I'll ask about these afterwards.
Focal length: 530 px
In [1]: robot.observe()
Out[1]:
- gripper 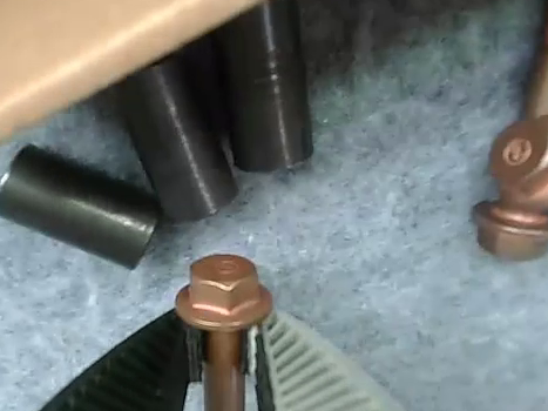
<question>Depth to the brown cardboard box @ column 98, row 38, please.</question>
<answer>63 mm</answer>
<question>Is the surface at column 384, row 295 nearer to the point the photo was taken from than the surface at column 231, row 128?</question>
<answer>no</answer>
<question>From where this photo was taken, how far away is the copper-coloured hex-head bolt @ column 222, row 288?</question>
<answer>104 mm</answer>
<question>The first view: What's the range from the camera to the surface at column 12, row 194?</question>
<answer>111 mm</answer>
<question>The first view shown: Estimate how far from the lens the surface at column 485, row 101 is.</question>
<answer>124 mm</answer>
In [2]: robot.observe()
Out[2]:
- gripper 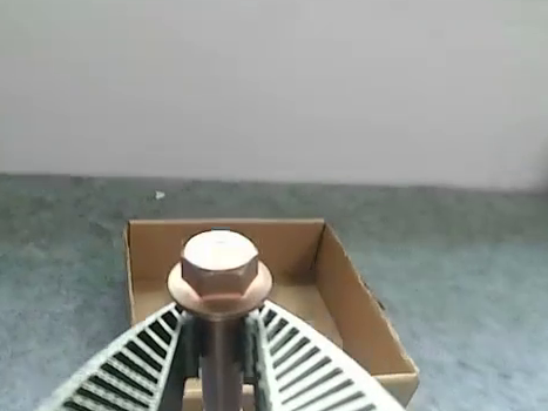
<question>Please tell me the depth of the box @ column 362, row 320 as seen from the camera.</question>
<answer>356 mm</answer>
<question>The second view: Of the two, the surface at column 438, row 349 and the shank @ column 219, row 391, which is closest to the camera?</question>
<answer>the shank @ column 219, row 391</answer>
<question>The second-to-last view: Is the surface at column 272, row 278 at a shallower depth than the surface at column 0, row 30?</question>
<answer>no</answer>
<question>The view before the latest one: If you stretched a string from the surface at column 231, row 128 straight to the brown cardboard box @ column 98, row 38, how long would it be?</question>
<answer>49 mm</answer>
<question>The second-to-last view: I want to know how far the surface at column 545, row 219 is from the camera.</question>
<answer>121 mm</answer>
